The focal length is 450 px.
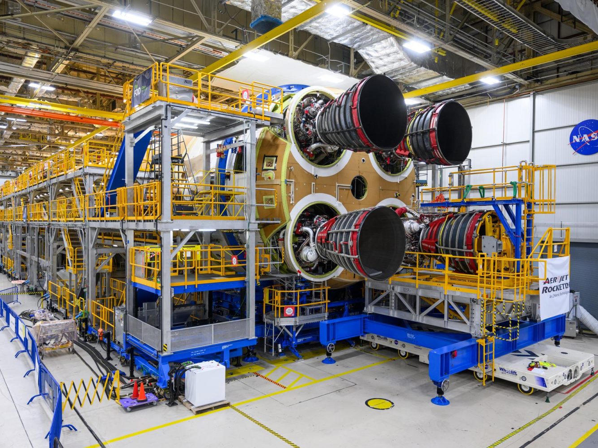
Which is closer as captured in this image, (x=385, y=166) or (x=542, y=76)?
(x=385, y=166)

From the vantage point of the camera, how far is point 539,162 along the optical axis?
1827cm

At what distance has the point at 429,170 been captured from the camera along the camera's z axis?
75.3ft

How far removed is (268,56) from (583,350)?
14566 mm

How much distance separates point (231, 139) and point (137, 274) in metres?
5.47

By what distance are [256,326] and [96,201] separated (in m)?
7.47

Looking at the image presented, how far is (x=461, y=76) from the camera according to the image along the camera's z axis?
18.9 metres

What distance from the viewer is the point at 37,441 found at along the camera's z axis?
8003 millimetres

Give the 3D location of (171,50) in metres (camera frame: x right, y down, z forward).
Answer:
(-5.28, -7.17, 18.77)

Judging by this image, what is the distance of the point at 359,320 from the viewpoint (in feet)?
42.8

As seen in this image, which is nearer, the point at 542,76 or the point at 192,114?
the point at 192,114

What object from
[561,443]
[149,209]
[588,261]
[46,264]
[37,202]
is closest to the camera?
[561,443]

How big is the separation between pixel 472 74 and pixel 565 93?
3598mm

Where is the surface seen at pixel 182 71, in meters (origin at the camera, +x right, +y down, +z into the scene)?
(-5.42, -7.13, 21.18)

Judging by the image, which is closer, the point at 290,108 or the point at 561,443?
the point at 561,443

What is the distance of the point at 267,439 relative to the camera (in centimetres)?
802

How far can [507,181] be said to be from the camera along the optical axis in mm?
19762

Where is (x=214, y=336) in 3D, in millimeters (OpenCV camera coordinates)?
(-2030, 2684, 10854)

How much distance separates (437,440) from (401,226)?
16.0ft

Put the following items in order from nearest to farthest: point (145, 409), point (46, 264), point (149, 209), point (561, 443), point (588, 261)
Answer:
1. point (561, 443)
2. point (145, 409)
3. point (149, 209)
4. point (588, 261)
5. point (46, 264)

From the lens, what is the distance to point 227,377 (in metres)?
11.3

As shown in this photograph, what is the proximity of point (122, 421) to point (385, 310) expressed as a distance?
7283mm

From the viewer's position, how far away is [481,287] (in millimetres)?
10712
